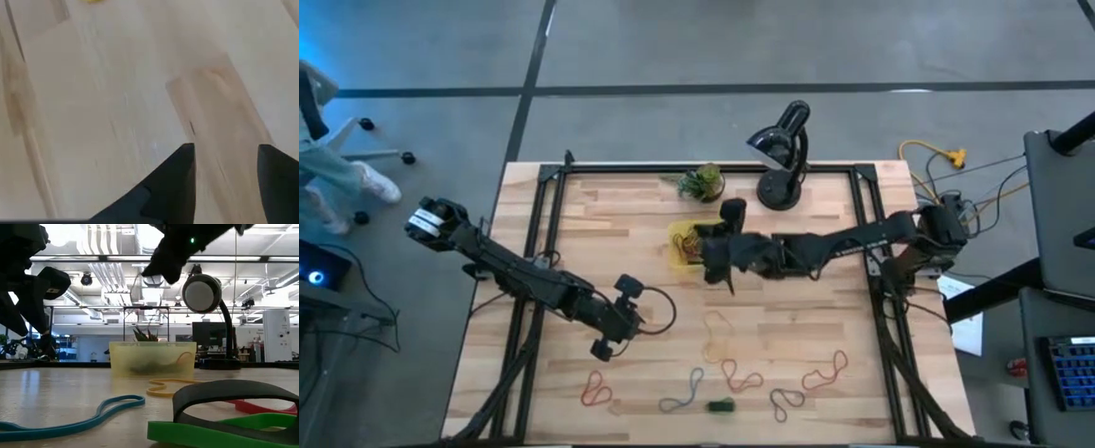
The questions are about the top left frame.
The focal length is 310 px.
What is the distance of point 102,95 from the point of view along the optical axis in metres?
0.207

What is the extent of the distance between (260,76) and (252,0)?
5.1 centimetres

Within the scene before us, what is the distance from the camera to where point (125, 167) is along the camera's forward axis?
0.191 metres

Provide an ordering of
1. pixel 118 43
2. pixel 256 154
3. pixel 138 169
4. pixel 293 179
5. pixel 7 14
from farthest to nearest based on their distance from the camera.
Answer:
pixel 7 14 > pixel 118 43 > pixel 138 169 > pixel 256 154 > pixel 293 179

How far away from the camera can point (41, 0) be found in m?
0.244

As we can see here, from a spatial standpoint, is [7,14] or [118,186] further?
[7,14]

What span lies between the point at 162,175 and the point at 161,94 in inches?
4.52

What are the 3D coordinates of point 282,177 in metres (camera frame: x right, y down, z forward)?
(0.035, 0.017, 0.076)

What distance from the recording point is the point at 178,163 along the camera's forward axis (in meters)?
0.088

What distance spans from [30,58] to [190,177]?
0.618 ft

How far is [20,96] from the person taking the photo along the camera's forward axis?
231 millimetres

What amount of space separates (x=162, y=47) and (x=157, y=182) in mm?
135

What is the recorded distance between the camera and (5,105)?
23.4 centimetres

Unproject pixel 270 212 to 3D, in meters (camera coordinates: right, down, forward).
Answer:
(0.036, 0.030, 0.087)

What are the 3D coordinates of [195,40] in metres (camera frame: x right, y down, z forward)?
(0.029, -0.045, 0.191)

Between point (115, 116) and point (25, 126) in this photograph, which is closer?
point (115, 116)

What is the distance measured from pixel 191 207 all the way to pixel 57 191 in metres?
0.137

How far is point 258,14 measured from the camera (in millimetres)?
179

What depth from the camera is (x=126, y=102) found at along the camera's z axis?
0.655 feet

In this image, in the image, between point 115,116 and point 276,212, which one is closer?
point 276,212

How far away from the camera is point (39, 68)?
0.756 ft

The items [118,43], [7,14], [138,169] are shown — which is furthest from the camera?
[7,14]

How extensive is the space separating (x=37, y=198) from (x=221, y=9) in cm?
16.7
